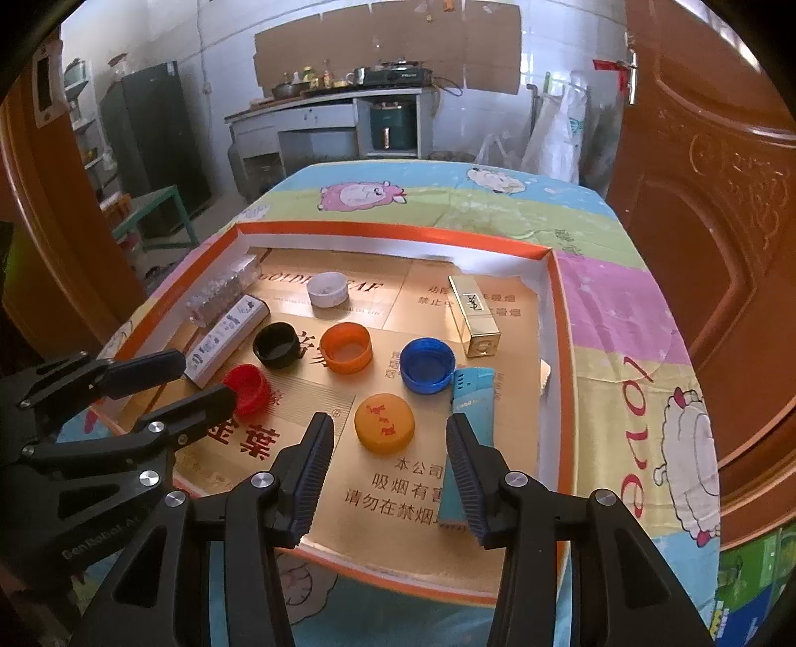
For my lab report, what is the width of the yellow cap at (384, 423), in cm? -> Measured across, the yellow cap at (384, 423) comes to 2.9 cm.
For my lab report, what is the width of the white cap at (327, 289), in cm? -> Measured across, the white cap at (327, 289) comes to 3.0 cm.
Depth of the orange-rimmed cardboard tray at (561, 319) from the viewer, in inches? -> Along the camera's viewing axis, the orange-rimmed cardboard tray at (561, 319) is 6.5 in out.
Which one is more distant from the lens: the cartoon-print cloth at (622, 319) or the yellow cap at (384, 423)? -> Of the cartoon-print cloth at (622, 319) and the yellow cap at (384, 423), the one sitting further away is the cartoon-print cloth.
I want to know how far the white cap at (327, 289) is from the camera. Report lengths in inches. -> In camera coordinates, the white cap at (327, 289) has a depth of 8.4 in.
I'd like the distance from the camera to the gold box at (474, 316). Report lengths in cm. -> The z-distance from the camera to the gold box at (474, 316) is 17.5 cm.
